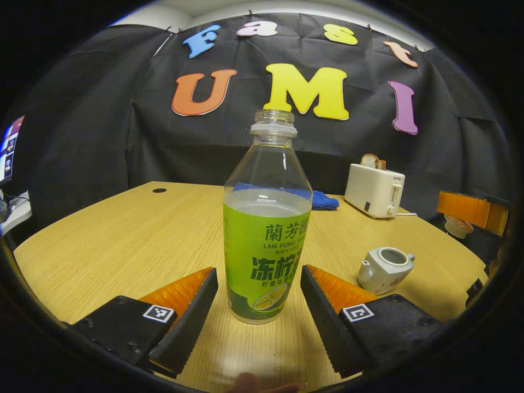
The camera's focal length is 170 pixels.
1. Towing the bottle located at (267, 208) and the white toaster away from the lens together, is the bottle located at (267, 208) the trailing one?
yes
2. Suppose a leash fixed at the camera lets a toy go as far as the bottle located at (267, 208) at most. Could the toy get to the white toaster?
no
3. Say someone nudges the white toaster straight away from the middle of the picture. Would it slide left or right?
right
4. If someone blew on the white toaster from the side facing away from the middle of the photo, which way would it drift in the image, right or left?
left
